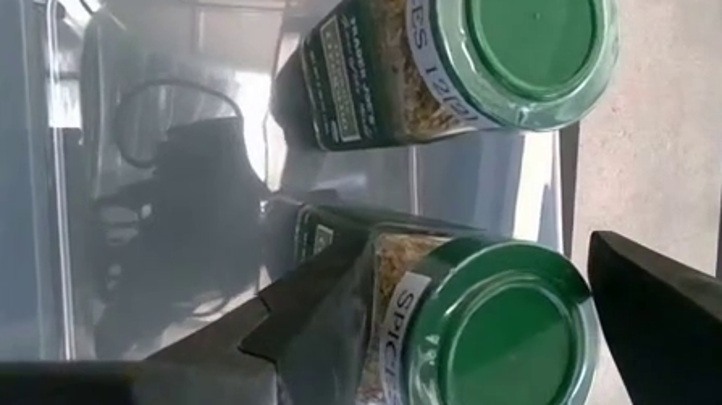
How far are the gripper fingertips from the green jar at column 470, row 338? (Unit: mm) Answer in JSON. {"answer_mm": 23}
